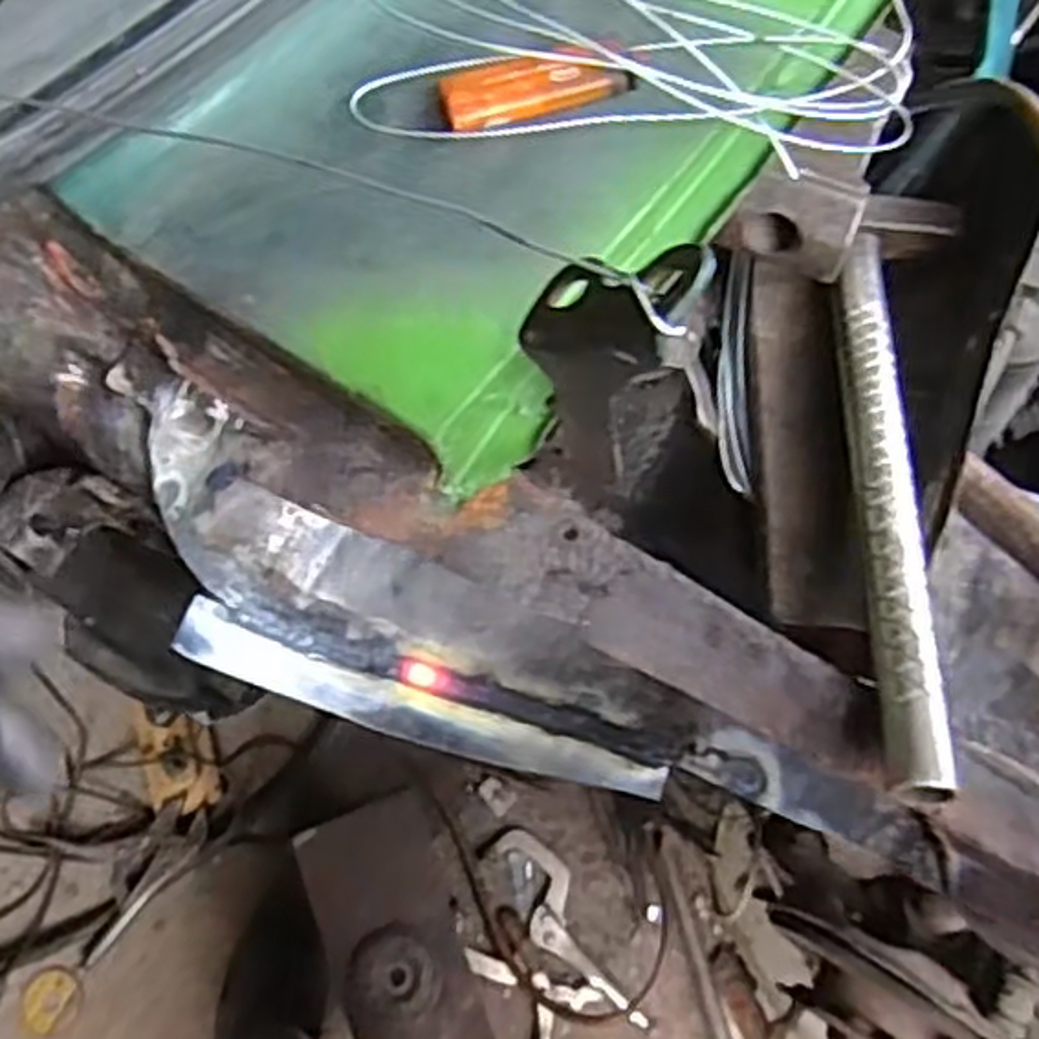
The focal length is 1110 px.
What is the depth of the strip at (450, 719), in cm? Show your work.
Edge pixels: (179, 623), (656, 800)
True size ~ 21.7 cm
Size in pixels = sqrt((656 - 179)**2 + (800 - 623)**2) = 509 px
Depth = focal length * true size / size in pixels = 1110 * 21.7 / 509 = 47.3 cm
